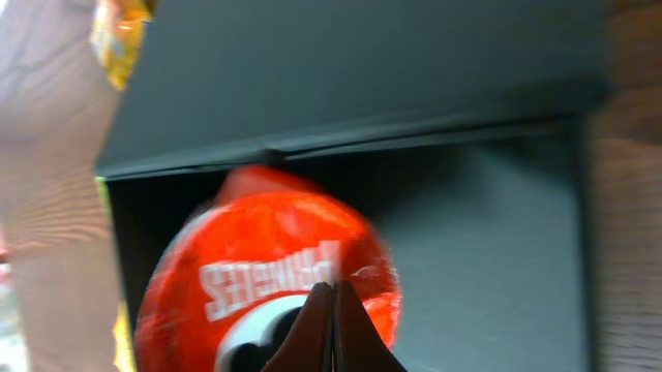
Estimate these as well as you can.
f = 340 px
Prompt: Out of the surface at (61, 219) and the surface at (352, 300), which is closer in?
[A] the surface at (352, 300)
[B] the surface at (61, 219)
Response: A

Prompt: What depth does the camera see the surface at (373, 142) at?
[A] 16.7 cm
[B] 11.4 cm
[C] 7.9 cm
[D] 5.4 cm
Response: C

Prompt: How long would a straight line from the surface at (352, 300) to the surface at (61, 219) be?
[A] 98.8 cm
[B] 51.2 cm
Response: B

Prompt: Please tell me the depth of the surface at (352, 68) as seen from the camera.
[A] 2.7 cm
[B] 4.8 cm
[C] 8.4 cm
[D] 1.5 cm
Response: C

